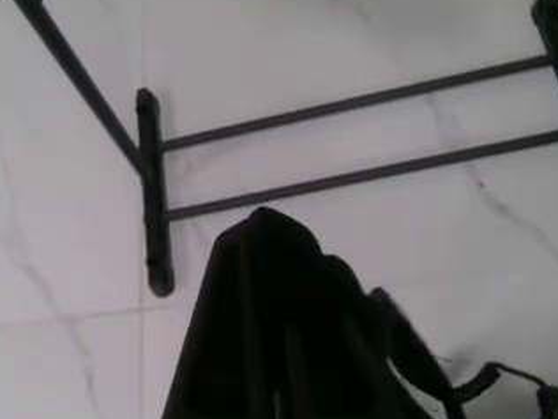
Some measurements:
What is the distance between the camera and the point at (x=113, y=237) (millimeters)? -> I'd estimate 979 mm.
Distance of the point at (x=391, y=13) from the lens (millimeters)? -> Somewhere near 1097 mm.
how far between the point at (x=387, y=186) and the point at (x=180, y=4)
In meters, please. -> About 0.57 m, straight-line.
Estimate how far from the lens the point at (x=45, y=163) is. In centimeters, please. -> Around 106 cm.
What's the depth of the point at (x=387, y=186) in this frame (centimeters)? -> Estimated at 96 cm.
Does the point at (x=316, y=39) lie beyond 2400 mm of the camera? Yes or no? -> No.
